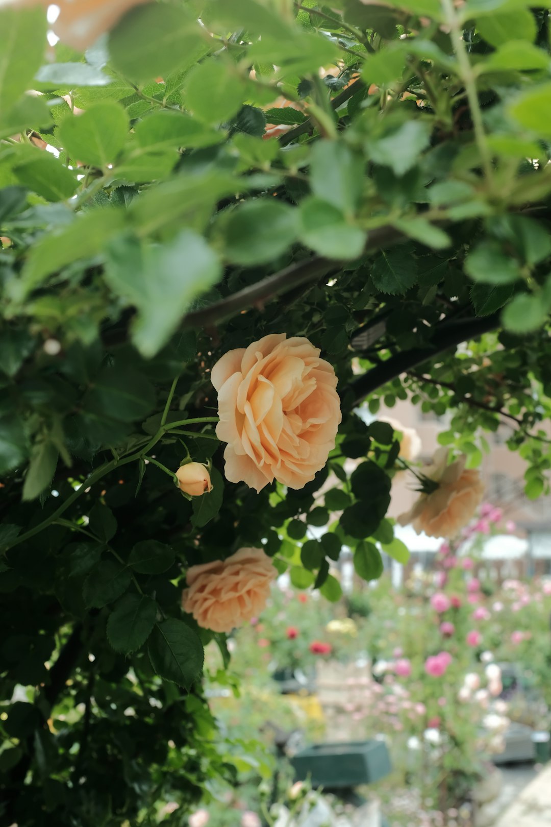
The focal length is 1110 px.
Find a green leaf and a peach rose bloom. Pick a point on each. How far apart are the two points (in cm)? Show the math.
Green leaf: at (160, 282), depth ≈ 44.4 cm
Peach rose bloom: at (275, 411), depth ≈ 67.3 cm
Offset across the image ≈ 6.9 cm
Depth offset = 67.3 − 44.4 = 22.9 cm
Distance = √(offset across the image² + depth offset²) = √(6.9² + 22.9²) = 23.9 cm
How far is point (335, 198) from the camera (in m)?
0.48
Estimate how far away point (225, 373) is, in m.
0.68
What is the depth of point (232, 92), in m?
0.53
